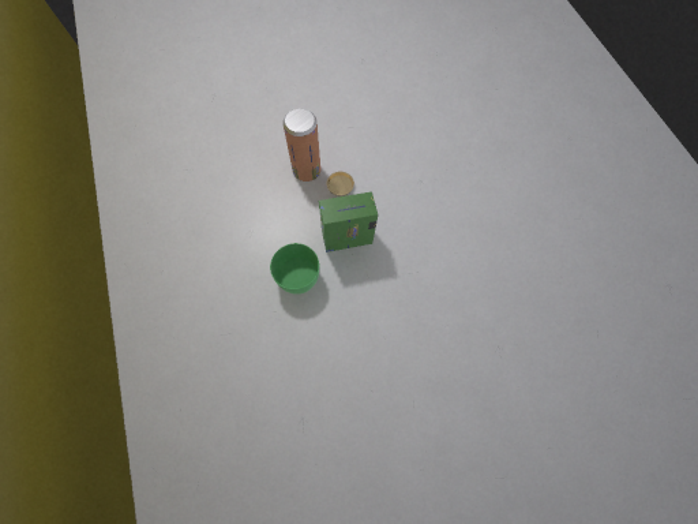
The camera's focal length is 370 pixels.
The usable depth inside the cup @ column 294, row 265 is 4.5 centimetres.
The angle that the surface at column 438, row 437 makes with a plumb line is 90°.
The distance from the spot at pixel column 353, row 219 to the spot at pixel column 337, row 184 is 16.5 centimetres.
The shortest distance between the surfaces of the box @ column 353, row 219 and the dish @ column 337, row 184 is 6.0 centimetres.
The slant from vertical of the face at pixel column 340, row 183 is 89°.
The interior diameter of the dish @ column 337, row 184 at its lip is 4.6 centimetres.
